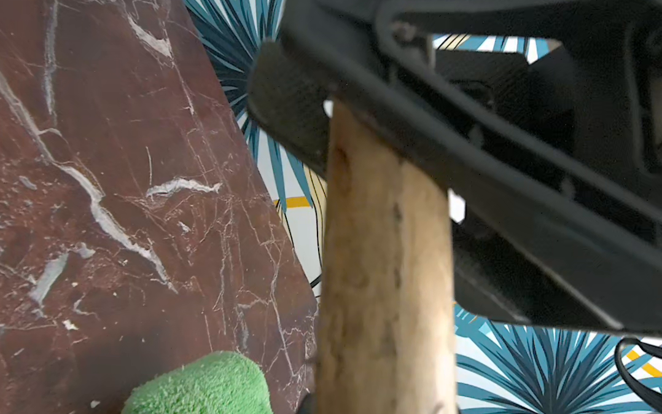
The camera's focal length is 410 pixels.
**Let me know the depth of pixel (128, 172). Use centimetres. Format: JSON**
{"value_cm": 32.8}

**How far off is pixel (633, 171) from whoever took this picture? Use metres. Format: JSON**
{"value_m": 0.067}

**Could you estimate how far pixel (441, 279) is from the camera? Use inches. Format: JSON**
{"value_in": 2.5}

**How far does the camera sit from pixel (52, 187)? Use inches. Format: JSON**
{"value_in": 10.3}

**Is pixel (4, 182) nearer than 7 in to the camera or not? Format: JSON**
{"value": false}

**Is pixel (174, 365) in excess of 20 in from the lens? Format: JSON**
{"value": false}

